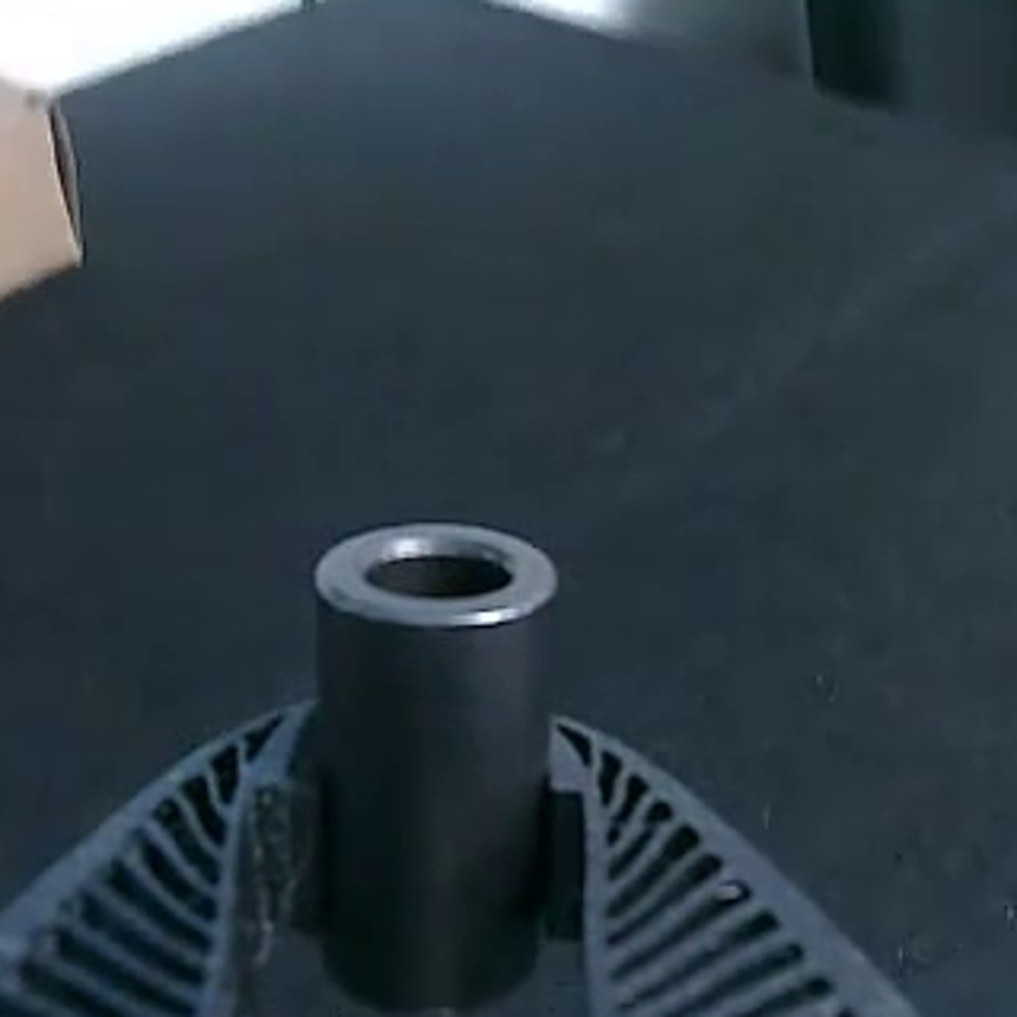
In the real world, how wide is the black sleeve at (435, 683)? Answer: 0.020 m.
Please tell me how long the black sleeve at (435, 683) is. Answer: 0.042 m.
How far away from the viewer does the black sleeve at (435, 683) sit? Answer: 0.113 m.
